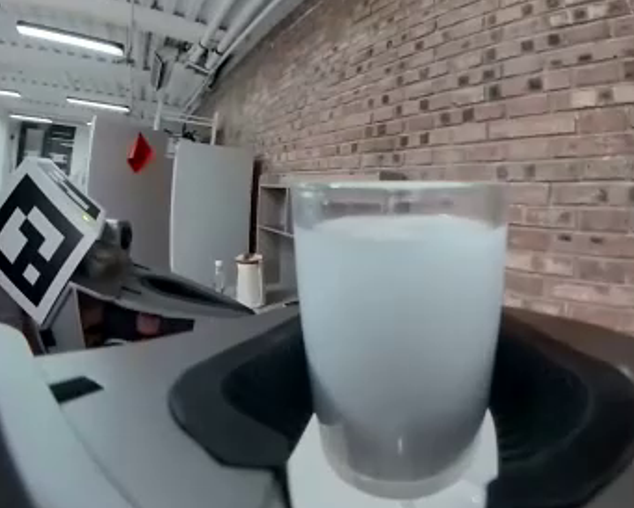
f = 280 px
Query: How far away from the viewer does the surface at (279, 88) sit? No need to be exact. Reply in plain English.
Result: I'd say 5 feet.
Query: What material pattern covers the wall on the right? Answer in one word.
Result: Brick
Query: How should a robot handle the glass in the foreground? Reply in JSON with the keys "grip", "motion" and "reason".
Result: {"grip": "gentle but secure, around the sides", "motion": "slow and upright", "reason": "it looks breakable and nearly full, so it could crack or spill"}
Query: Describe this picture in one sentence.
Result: A clear glass filled with a whitish liquid stands close to the camera in an indoor room, with a black-and-white square marker on the left and a wall, shelves and pale panels behind.
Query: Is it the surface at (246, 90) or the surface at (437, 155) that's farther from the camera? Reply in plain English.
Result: The more distant is the surface at (246, 90).
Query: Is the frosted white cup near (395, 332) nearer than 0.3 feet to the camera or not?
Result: Yes
